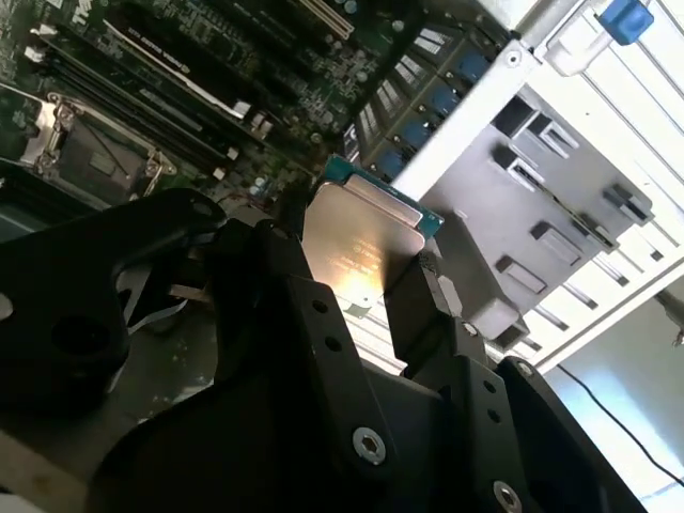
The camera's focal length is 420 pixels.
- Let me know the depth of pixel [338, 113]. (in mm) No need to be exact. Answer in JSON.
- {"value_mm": 329}
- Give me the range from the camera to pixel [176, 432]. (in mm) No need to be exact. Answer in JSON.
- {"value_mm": 61}
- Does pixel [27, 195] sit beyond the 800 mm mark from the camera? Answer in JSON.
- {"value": false}
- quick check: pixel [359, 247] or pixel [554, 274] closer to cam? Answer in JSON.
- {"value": "pixel [359, 247]"}
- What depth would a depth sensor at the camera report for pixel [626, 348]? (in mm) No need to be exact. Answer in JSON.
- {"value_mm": 591}
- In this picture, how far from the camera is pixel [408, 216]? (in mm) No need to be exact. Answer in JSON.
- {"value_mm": 140}
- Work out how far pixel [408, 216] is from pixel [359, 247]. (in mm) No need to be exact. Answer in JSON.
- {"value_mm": 19}
